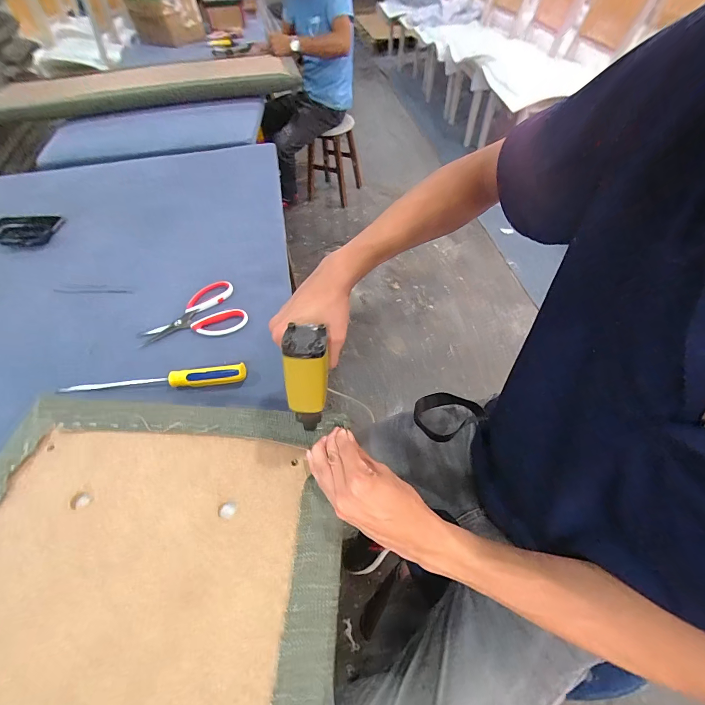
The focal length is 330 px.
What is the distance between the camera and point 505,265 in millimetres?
1608

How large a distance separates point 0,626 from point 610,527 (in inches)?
21.06

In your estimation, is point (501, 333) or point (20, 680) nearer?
point (20, 680)

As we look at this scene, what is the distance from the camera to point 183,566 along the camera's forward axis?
1.063ft

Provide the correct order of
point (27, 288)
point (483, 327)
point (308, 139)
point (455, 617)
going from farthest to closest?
1. point (308, 139)
2. point (483, 327)
3. point (27, 288)
4. point (455, 617)

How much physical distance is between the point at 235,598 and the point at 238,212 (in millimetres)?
789

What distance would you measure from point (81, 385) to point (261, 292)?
0.322m

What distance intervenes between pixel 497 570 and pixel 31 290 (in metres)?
0.912

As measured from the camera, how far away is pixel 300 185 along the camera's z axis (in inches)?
89.55

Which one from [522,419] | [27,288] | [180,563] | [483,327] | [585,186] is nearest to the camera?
[585,186]

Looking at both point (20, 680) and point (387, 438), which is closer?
point (20, 680)

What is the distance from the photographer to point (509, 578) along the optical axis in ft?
0.962

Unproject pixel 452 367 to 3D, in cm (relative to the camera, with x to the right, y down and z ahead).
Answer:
(41.1, 6.3, 137.8)

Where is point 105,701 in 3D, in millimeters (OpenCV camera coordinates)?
(-197, 279, 267)

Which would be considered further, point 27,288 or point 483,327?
point 483,327

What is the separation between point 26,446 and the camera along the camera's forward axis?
39.1 cm

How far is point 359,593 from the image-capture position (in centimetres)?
96.7

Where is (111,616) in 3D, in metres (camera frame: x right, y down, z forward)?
(-0.217, 0.237, 0.301)

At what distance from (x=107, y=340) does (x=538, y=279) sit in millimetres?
1665

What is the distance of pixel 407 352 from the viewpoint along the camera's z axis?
57.10 inches

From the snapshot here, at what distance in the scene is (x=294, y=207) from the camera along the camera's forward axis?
202.6cm

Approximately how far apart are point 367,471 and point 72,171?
3.787 feet

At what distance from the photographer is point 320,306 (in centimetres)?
36.6
